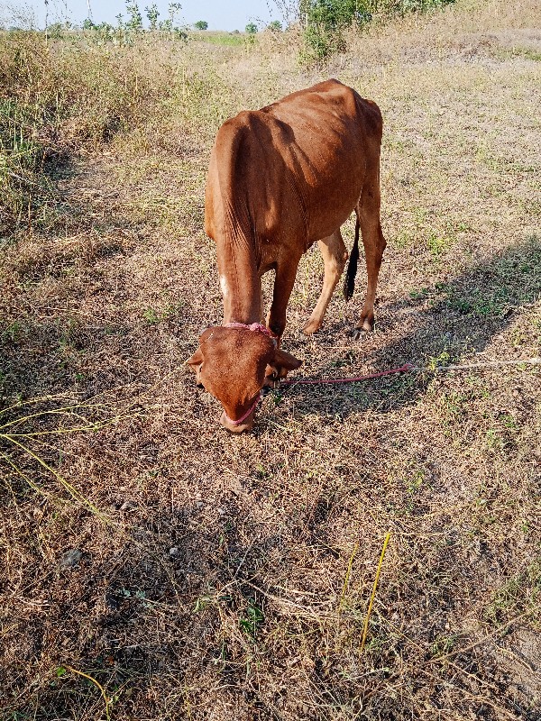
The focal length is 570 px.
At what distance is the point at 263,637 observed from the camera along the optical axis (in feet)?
8.33

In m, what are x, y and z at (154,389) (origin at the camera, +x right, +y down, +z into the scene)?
(-0.80, 0.20, 3.96)

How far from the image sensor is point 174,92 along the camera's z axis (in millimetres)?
9039

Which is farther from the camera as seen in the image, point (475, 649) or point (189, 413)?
point (189, 413)

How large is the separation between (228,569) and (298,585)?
1.15ft

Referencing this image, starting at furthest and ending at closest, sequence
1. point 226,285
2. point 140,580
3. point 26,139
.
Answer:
point 26,139 → point 226,285 → point 140,580

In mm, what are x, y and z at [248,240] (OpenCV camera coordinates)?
(-128, -699, 3324)

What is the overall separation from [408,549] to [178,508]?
4.06 feet

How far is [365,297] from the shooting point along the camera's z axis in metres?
4.82

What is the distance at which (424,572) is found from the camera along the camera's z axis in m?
2.82

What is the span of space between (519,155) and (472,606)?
705 centimetres

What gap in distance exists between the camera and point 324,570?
111 inches

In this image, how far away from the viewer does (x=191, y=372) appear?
13.6 feet

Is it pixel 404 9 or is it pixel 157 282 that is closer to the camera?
pixel 157 282

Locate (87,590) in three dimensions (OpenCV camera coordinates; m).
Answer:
(-0.86, 1.09, 2.70)

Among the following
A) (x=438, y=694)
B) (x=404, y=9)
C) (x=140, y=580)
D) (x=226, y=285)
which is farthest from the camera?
(x=404, y=9)

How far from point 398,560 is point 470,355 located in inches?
79.2

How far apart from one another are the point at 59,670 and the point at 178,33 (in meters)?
10.7

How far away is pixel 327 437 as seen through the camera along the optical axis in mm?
3629

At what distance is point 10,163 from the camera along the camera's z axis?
632cm

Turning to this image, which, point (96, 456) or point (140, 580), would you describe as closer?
point (140, 580)

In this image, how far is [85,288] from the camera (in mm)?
5062

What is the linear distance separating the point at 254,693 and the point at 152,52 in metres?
10.2
